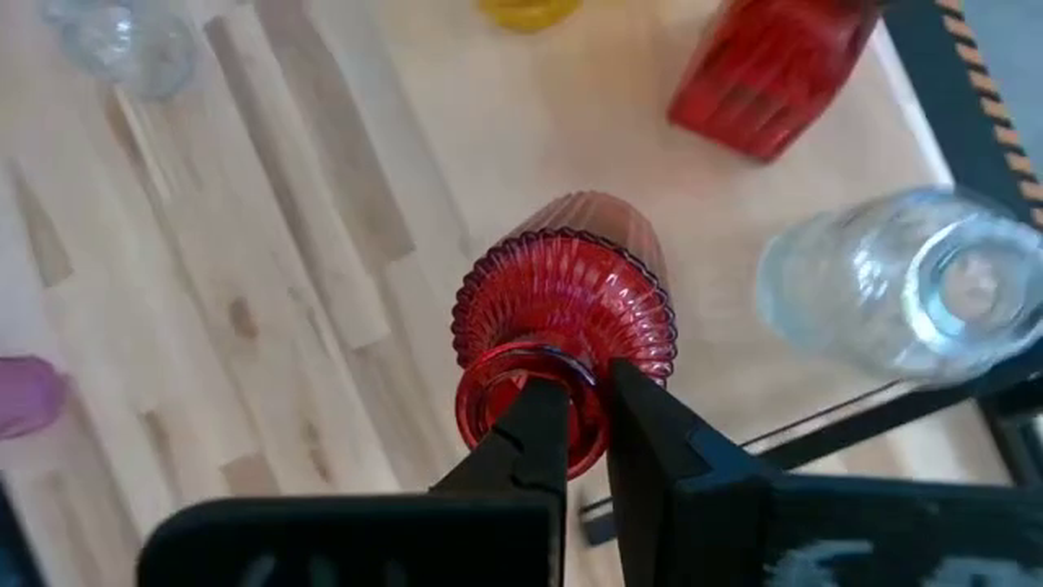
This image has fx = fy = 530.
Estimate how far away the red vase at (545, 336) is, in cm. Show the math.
Physical size ≈ 5.1 cm
Endpoints: (454, 341), (675, 329)
Size in the image = sqrt((675 - 454)^2 + (341 - 329)^2) = 221 px
Distance = focal length * physical size / size in the image = 530 * 5.1 / 221 = 12.2 cm
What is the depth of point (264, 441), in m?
0.416
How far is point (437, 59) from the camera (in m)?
0.245
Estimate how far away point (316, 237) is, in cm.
40.6
